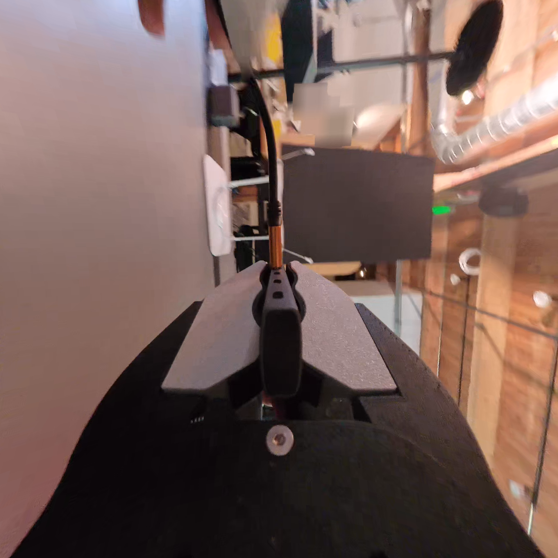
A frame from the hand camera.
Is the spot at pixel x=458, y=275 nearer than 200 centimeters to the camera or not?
No.

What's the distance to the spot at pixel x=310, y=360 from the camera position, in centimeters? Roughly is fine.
About 7 centimeters.

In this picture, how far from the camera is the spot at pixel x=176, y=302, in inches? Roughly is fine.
About 15 inches.

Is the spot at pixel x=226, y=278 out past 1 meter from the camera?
No.

